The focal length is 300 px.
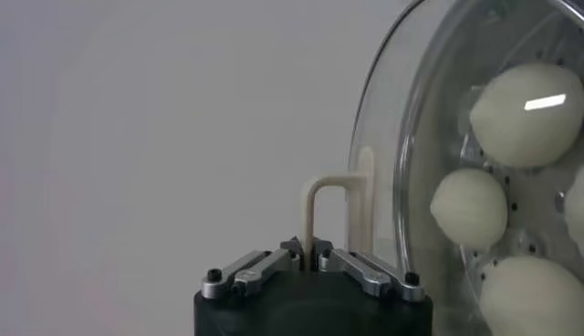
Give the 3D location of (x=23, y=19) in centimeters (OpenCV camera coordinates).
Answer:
(-46.5, -25.7, 51.3)

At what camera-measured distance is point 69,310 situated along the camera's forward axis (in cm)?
54.7

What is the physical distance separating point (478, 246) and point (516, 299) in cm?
7.4

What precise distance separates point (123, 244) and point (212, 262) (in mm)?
164

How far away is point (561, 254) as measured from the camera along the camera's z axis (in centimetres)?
21.9

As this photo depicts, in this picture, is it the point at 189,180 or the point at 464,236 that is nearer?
the point at 464,236

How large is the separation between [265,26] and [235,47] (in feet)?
0.20

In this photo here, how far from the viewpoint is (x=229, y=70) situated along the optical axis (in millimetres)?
510

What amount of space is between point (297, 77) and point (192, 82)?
18.0 centimetres

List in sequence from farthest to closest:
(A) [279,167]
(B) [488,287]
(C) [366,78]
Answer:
(A) [279,167]
(C) [366,78]
(B) [488,287]

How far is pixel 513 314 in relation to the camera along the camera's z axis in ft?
0.66

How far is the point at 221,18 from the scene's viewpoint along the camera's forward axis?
504 millimetres

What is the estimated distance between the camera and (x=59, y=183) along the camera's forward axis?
532 mm

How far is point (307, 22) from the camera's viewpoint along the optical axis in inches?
19.77

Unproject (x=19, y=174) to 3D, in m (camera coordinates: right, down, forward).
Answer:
(-0.490, 0.010, 0.531)

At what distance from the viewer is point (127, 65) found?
0.51 meters

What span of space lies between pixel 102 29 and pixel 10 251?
0.43 metres

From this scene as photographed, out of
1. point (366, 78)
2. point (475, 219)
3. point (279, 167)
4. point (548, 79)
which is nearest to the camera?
point (548, 79)

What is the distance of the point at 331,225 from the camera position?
534mm

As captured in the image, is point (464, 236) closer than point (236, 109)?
Yes

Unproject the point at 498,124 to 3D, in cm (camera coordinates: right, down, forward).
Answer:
(15.5, -3.4, 22.4)

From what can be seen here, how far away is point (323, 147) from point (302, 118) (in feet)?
0.21

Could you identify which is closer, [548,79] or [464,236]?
[548,79]
